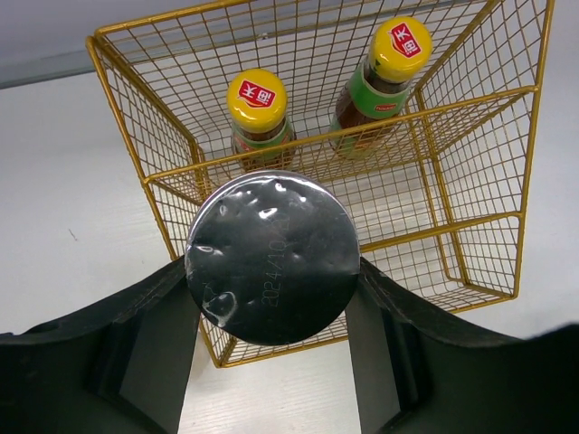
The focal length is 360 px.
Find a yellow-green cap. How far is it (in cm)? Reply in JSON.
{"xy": [401, 49], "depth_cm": 18.9}
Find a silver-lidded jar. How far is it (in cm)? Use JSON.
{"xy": [272, 255], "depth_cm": 11.9}
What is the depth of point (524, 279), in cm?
40.6
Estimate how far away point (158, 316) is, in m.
0.095
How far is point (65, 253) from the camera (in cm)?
41.1
